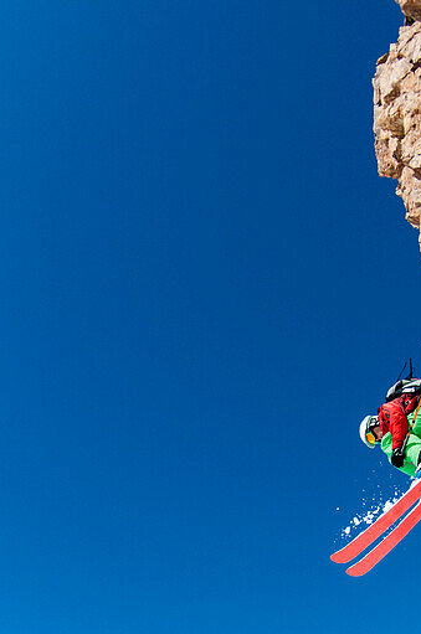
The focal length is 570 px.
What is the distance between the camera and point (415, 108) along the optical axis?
10906 millimetres

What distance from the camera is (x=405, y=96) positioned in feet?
36.6

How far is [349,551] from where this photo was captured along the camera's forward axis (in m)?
16.3

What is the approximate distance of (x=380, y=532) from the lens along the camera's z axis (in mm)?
15946

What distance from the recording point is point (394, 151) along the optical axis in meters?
11.5

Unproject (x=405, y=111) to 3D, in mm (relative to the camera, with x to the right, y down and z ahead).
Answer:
(3528, -3488, 11099)

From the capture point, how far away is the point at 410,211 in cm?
1146

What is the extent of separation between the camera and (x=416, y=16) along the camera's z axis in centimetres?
832

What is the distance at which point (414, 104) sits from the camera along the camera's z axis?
1093cm

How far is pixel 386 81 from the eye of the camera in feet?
38.2
